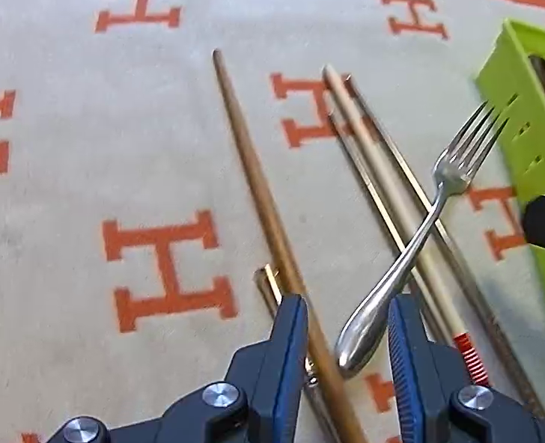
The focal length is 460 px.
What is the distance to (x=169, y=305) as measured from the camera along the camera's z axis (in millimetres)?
170

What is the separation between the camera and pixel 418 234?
0.661 ft

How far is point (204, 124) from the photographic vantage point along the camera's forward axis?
0.670ft

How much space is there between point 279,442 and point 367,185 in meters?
0.152

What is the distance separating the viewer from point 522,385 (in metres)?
0.181

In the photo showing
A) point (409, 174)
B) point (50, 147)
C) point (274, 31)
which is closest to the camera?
point (50, 147)

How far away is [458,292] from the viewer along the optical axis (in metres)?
0.198

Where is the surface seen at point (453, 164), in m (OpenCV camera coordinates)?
(0.093, -0.029, 0.224)

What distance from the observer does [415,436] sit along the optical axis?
2.87 inches

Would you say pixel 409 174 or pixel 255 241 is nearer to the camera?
pixel 255 241

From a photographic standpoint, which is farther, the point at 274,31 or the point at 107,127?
the point at 274,31

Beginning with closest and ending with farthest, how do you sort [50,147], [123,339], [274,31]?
[123,339] < [50,147] < [274,31]

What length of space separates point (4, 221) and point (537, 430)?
189 millimetres

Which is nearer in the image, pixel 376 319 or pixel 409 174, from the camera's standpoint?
pixel 376 319

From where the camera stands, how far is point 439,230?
20.7 cm

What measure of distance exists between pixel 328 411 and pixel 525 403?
0.098 m

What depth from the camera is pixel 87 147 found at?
0.187 metres

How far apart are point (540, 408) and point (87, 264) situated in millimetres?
209

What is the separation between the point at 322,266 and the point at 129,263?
0.078 m

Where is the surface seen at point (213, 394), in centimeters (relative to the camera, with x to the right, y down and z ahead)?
(-1.2, 3.2, 8.2)

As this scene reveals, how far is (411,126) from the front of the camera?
0.231 m

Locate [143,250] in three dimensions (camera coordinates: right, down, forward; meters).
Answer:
(-0.051, 0.012, 0.176)

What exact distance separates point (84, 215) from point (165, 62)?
87 mm
